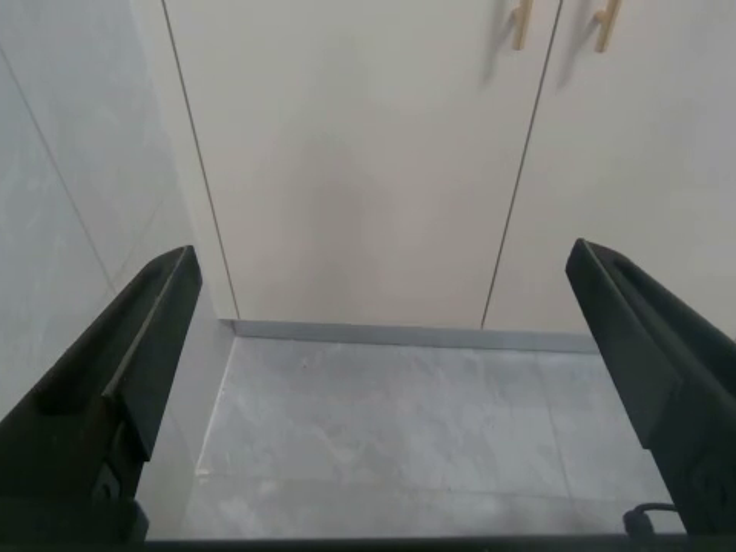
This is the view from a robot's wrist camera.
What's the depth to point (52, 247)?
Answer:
Roughly 15.9 inches
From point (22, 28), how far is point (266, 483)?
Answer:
Roughly 24.6 inches
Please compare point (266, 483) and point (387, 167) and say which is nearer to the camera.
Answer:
Point (387, 167)
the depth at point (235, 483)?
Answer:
Roughly 28.5 inches
